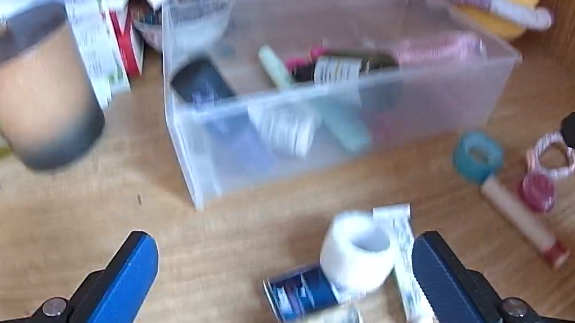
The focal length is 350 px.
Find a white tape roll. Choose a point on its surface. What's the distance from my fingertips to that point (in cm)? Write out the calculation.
Where the fingertips would meet: at (284, 231), depth ≈ 13.1 cm
White tape roll: at (355, 250), depth ≈ 15.7 cm
Forward = object depth − fingertip depth = 15.7 − 13.1 = 2.6 cm
Right of the fingertips ≈ 3.4 cm
Down from the fingertips ≈ 1.7 cm
Distance = √(forward² + right² + down²) = √(2.6² + 3.4² + 1.7²) = 4.6 cm
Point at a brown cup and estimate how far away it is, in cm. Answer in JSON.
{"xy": [35, 85], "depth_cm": 18.5}
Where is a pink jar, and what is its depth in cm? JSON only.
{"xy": [537, 191], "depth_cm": 20.0}
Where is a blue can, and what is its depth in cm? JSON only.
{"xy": [299, 292], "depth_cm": 16.8}
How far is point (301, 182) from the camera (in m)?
0.232
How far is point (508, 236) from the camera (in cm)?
19.2
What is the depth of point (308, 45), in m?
0.343
